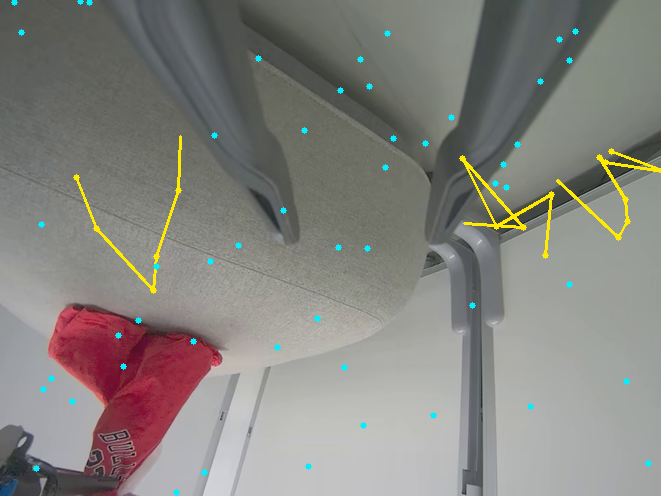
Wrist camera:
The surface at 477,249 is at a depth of sixty-six centimetres.
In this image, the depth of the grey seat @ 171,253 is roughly thirty centimetres.
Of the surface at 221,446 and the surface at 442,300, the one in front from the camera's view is the surface at 442,300.
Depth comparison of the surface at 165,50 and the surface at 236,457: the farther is the surface at 236,457.
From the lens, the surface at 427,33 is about forty-three centimetres away.
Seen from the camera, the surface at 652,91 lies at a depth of forty-two centimetres.
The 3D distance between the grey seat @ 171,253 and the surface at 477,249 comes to fifty-six centimetres.
